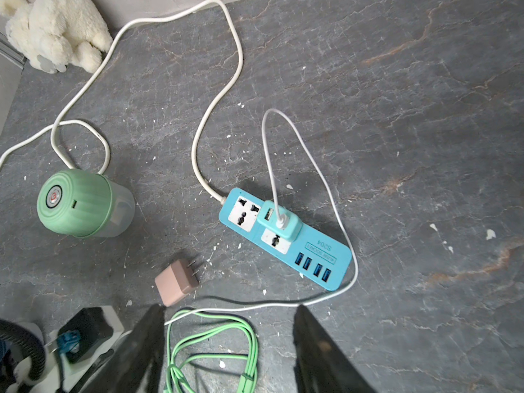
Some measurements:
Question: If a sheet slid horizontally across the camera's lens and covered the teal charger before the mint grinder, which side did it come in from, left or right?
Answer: right

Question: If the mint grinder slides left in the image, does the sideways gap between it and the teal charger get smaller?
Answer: no

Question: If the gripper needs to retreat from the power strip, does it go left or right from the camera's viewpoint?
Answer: left

